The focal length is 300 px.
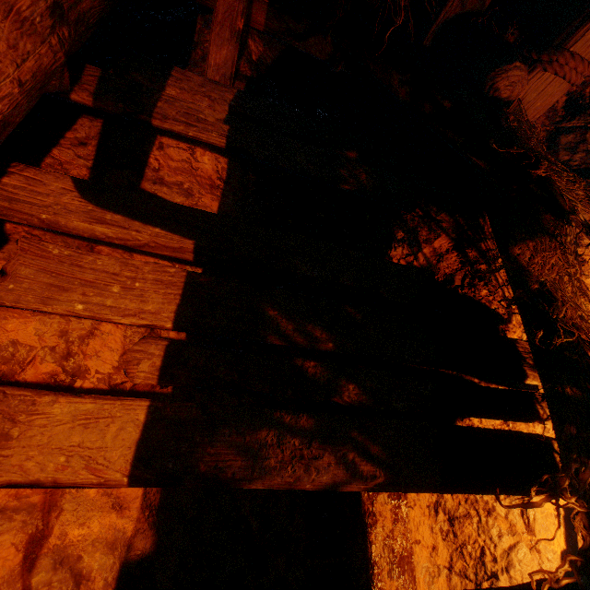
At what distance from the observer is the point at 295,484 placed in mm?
991

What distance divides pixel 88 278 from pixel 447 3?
2.77 m

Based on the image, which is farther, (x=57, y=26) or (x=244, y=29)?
(x=244, y=29)

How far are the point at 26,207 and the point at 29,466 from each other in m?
0.86

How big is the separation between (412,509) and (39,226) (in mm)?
2201

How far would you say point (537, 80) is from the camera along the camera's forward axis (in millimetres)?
1953

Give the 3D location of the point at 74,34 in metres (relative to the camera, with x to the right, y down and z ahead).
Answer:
(-0.99, -1.16, 1.32)

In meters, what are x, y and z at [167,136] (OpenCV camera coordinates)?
(-0.69, -0.86, 1.60)

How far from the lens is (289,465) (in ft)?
3.27

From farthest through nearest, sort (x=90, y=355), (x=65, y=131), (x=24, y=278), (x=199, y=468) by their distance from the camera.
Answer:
(x=65, y=131)
(x=90, y=355)
(x=24, y=278)
(x=199, y=468)

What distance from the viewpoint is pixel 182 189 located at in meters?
1.57

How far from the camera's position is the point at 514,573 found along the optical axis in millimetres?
1586

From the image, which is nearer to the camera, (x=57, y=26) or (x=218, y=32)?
(x=57, y=26)

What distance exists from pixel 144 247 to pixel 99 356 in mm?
445

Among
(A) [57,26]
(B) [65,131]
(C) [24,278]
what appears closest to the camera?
(C) [24,278]

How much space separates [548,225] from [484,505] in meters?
1.61

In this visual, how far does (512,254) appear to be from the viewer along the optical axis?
147 cm

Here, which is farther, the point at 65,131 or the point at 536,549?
the point at 536,549

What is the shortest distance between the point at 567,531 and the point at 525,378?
103cm

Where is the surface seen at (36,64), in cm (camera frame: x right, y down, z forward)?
(-97, -87, 111)

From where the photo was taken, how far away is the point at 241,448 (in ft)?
3.19

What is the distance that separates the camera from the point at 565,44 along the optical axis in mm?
1804

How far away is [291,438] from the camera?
1.04 metres
